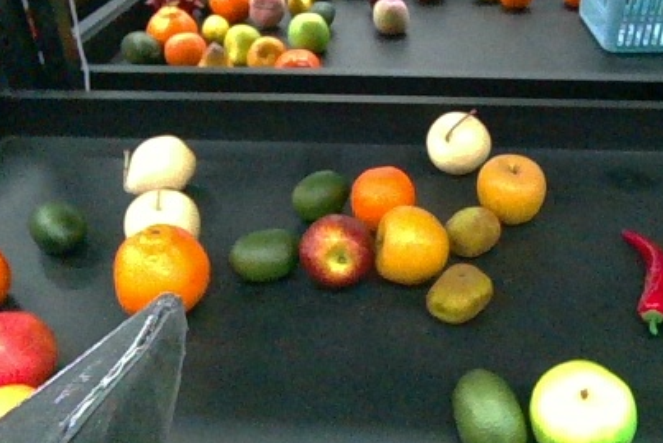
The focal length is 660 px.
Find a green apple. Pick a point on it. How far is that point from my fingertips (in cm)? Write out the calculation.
Where the fingertips would meet: pixel (445, 319), depth ~ 10.0 cm
Green apple: pixel (581, 407), depth ~ 51.2 cm
Forward = object depth - fingertip depth = 51.2 - 10.0 = 41.2 cm
Right of the fingertips ~ 14.0 cm
Down from the fingertips ~ 16.2 cm
Distance = sqrt(forward**2 + right**2 + down**2) = sqrt(41.2**2 + 14.0**2 + 16.2**2) = 46.4 cm
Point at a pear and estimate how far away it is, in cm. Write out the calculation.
Pixel: (160, 163)
Opposite edges: (125, 166), (194, 161)
Apparent span = sqrt((194 - 125)**2 + (166 - 161)**2) = 69 px
Actual span ~ 8.7 cm
Distance = focal length * actual span / apparent span = 660 * 8.7 / 69 = 83.2 cm
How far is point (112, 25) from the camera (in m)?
1.434
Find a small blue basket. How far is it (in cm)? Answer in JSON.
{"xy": [635, 12], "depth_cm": 135.4}
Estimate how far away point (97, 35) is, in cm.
137.3
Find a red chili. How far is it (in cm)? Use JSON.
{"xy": [653, 303], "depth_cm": 66.4}
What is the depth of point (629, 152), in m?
0.980
